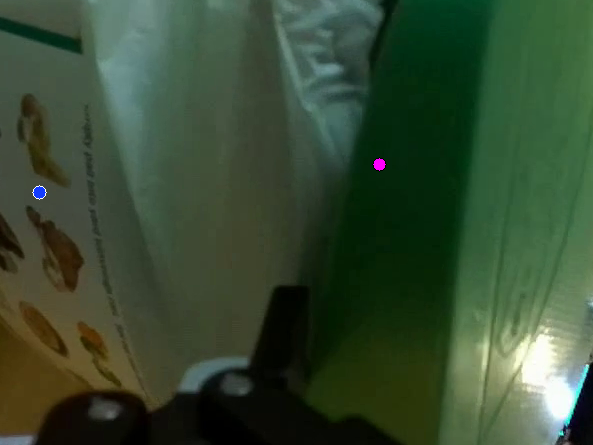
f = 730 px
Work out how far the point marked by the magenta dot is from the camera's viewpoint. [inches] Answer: 5.8 inches.
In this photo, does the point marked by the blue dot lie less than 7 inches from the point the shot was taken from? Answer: No.
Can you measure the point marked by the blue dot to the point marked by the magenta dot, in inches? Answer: 4.8 inches.
